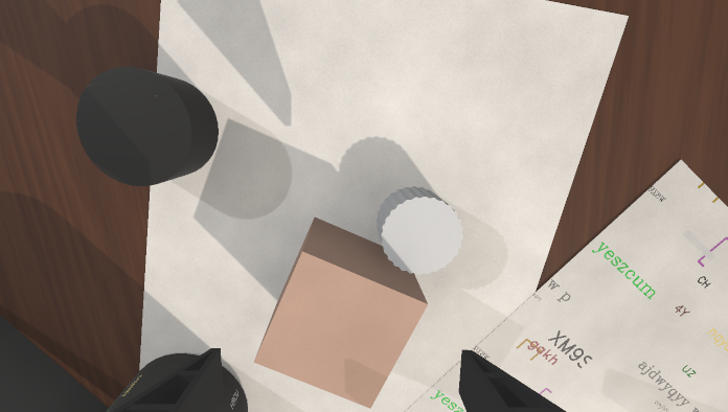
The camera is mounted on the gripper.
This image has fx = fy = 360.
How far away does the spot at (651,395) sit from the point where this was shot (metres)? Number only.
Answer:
0.233
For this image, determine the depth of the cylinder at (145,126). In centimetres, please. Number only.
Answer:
15.1
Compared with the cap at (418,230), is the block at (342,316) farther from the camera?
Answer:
no
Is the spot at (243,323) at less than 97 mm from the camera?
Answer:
no
